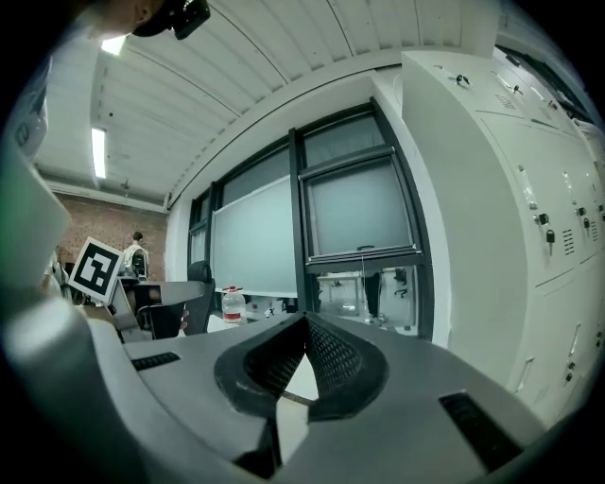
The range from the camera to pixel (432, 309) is 0.658 m.
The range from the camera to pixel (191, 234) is 2.357 m.
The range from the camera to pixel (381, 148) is 0.904 m.
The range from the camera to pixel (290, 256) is 1.281 m.
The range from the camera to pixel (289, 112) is 1.145 m.
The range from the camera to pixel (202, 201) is 2.428 m.
